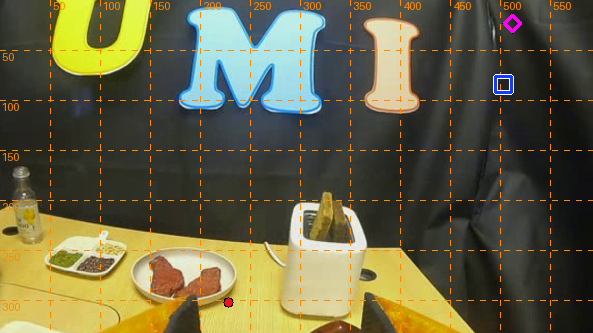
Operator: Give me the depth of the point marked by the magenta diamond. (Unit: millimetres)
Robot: ~765 mm
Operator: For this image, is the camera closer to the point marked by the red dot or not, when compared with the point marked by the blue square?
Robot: Yes
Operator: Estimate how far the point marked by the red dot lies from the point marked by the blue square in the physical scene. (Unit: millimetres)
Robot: ~964 mm
